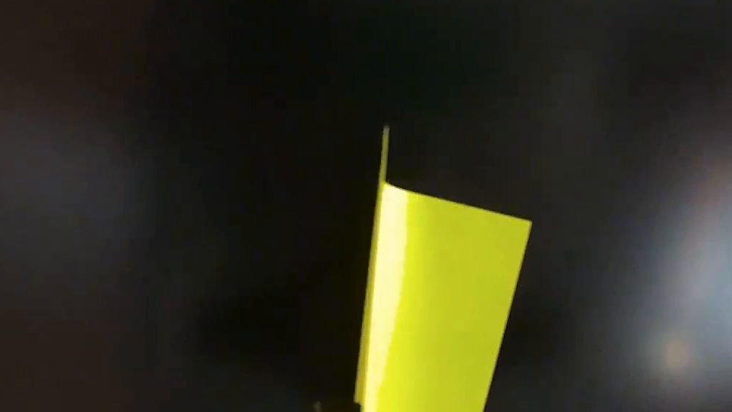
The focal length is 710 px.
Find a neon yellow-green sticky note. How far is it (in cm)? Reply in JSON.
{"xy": [446, 262], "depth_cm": 14.5}
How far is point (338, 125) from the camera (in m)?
0.146
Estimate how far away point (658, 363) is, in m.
0.148
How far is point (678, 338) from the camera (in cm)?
14.7
